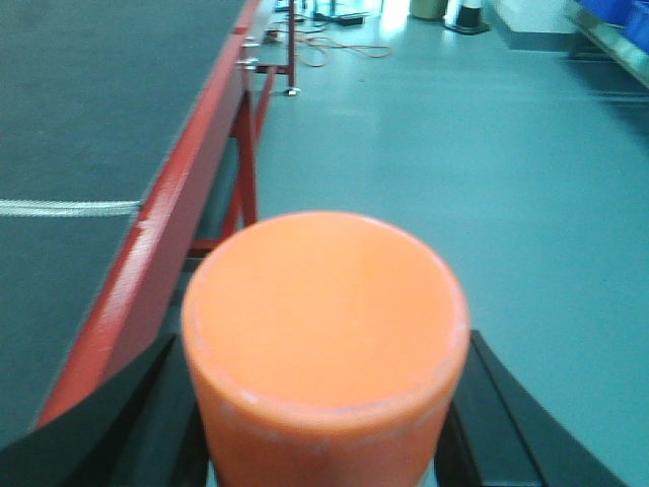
Prompt: Compute the depth of the surface at (310, 87) in camera coordinates. Report lengths in inches. Roughly is fine.
Response: The depth is 105 in.

Prompt: please estimate depth for the orange cylinder at (325, 325)
Report lengths in inches. Roughly is fine.
Response: About 3 in.

Prompt: Depth estimate for the surface at (464, 214), please. Report lengths in inches. Roughly is fine.
Response: The camera is 73 in from the surface at (464, 214).

